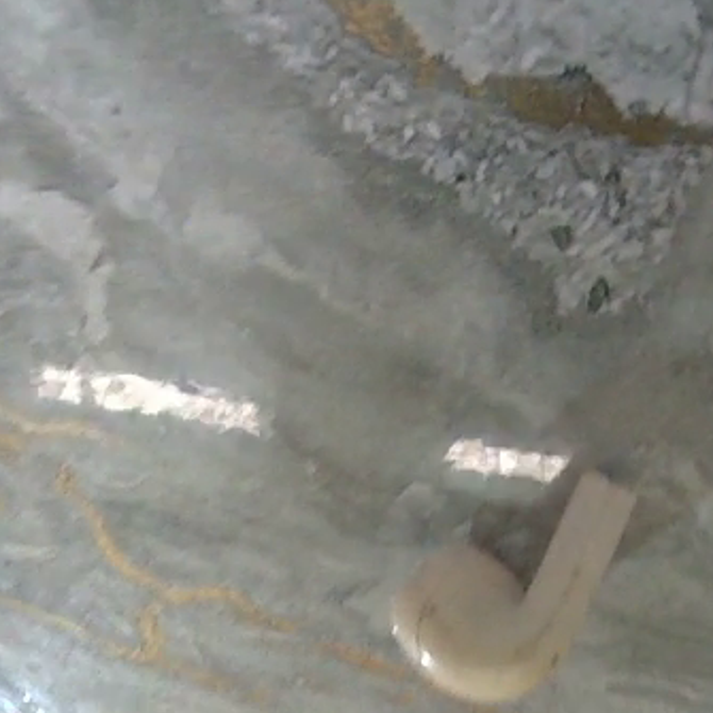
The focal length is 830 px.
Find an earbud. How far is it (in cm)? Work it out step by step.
Pixel: (482, 639)
Endpoints: (411, 659), (614, 552)
Apparent span = sqrt((614 - 411)**2 + (659 - 552)**2) = 229 px
Actual span ~ 2.5 cm
Distance = focal length * actual span / apparent span = 830 * 2.5 / 229 = 9.1 cm
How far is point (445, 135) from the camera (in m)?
0.076
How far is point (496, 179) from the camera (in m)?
0.077
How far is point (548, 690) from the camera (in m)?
0.108
